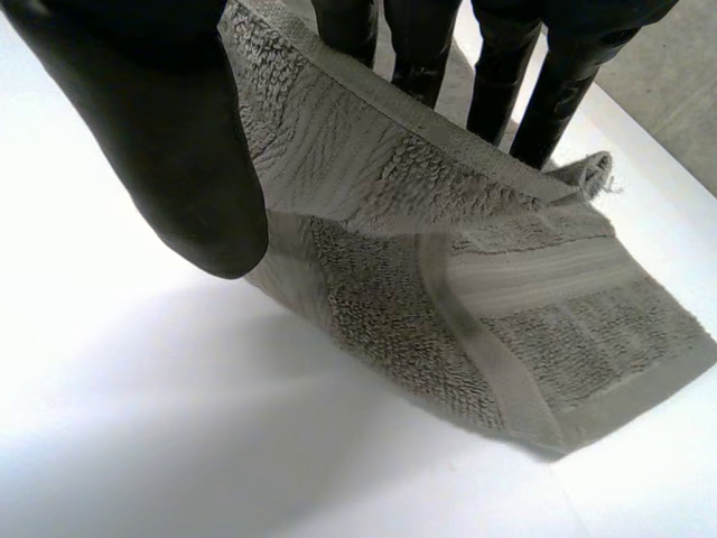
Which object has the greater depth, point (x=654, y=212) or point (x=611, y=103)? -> point (x=611, y=103)
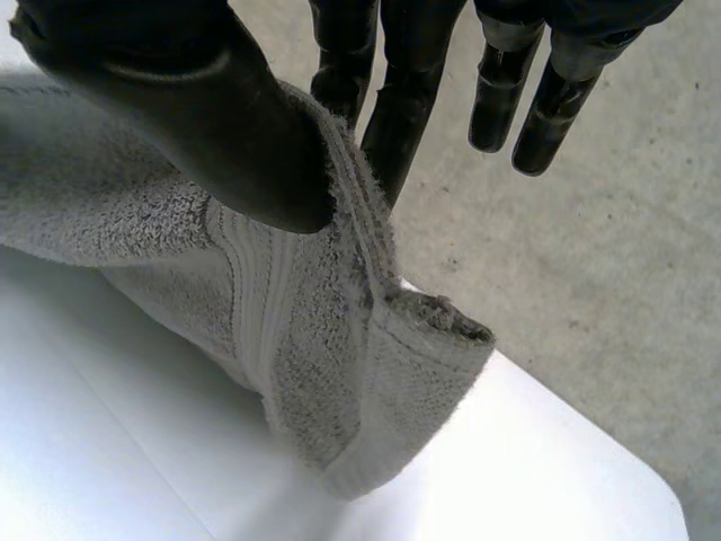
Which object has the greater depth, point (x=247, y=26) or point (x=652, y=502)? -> point (x=247, y=26)
